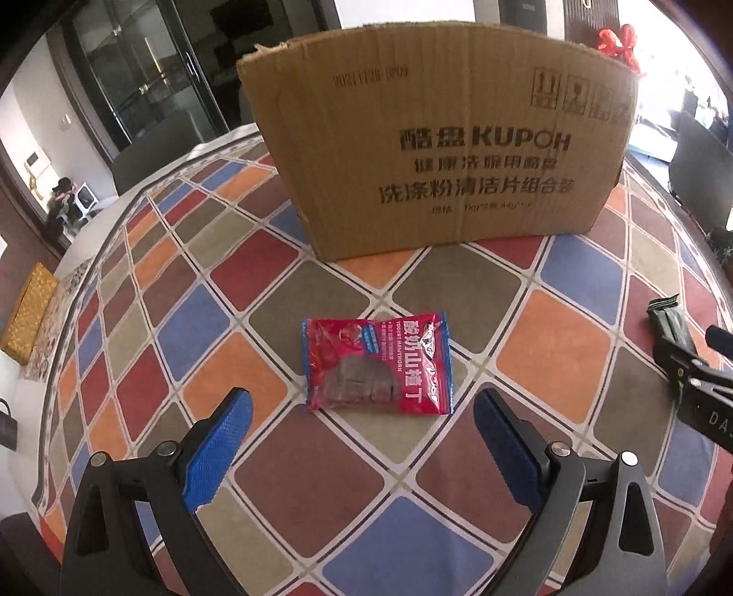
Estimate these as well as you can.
Could you work out the distance between the red snack packet at pixel (378, 364) and the point at (490, 138) in centimeters?

Somewhere around 13.3 cm.

Could you work out the distance between the tall cardboard box at pixel (440, 137) and the point at (251, 453) in centimeters?

Somewhere around 20.2 cm.

Could you work out the distance between the point at (581, 291) and the point at (167, 408) in centimeters?

Somewhere around 31.3 cm.

Could you work out the distance between the point at (464, 378) and the point at (271, 389) in centimeters?

Somewhere around 11.4 cm.

